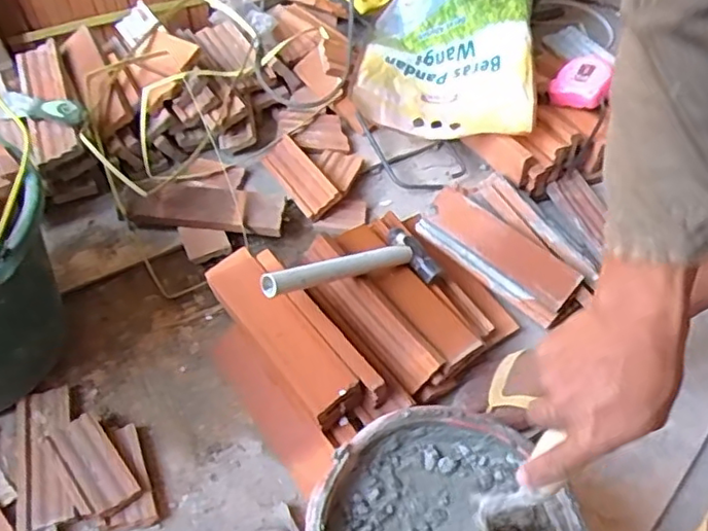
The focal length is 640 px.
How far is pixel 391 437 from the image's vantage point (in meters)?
0.643

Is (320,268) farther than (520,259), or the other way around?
(520,259)

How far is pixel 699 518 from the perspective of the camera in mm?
741

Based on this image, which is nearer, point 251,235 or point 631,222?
point 631,222

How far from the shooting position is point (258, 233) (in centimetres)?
89.6

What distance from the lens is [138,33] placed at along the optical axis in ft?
3.364

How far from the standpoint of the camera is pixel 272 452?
757mm

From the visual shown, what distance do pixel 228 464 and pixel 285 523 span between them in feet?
0.322

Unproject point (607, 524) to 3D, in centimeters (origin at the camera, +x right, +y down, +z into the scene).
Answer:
(29.2, 29.8, 73.4)

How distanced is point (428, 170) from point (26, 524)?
728 millimetres

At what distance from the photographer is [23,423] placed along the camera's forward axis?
0.756m

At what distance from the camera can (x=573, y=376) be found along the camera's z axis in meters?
0.422

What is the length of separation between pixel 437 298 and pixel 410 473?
25.1cm

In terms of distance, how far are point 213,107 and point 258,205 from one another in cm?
17.7

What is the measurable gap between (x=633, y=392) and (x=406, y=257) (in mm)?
441

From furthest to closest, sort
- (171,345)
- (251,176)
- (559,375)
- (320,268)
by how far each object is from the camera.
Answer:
(251,176) > (171,345) > (320,268) > (559,375)

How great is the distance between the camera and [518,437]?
2.031 feet

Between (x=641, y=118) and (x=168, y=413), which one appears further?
(x=168, y=413)

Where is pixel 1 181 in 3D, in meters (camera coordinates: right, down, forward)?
(-0.357, -0.085, 0.646)

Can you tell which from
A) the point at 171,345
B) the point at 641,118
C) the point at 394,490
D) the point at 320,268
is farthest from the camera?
the point at 171,345

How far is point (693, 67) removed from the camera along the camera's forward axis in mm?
338

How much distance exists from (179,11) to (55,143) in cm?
33.6

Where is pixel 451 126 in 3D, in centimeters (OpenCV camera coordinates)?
(14.7, -21.0, 96.0)
